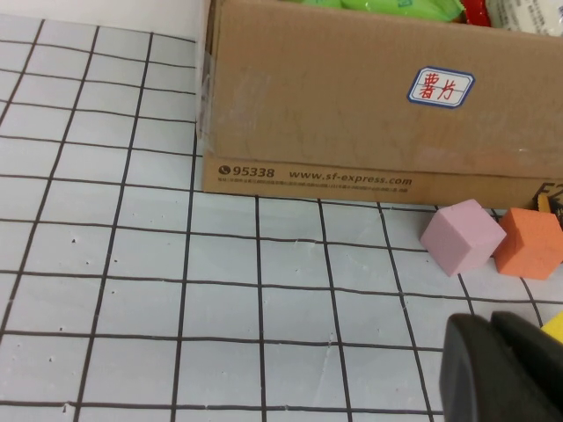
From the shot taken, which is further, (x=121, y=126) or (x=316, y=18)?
(x=121, y=126)

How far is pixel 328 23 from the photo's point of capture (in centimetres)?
29.5

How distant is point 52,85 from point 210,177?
18.0cm

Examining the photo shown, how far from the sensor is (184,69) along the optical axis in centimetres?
50.1

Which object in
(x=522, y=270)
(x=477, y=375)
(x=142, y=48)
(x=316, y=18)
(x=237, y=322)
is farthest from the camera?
(x=142, y=48)

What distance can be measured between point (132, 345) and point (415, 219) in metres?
0.231

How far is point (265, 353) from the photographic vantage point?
31.9 centimetres

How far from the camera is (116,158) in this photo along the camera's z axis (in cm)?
40.8

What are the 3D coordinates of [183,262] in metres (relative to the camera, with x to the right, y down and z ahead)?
(-0.063, 0.029, 0.354)

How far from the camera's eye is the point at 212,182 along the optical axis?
38.9 centimetres

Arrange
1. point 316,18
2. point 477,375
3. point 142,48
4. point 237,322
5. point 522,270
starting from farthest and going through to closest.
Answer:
point 142,48, point 522,270, point 237,322, point 316,18, point 477,375

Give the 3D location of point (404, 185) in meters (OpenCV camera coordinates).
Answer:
(0.095, -0.025, 0.405)

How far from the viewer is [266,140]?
35.7 cm

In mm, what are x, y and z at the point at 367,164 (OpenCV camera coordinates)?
(64, -39, 382)

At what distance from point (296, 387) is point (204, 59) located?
20.2cm

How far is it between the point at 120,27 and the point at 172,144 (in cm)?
17.5

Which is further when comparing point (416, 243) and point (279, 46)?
point (416, 243)

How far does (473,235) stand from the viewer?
365 mm

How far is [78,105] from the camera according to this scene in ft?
1.451

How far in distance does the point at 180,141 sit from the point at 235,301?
0.515 feet

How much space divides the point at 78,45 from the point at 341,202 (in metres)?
0.290

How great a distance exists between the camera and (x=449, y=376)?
109mm
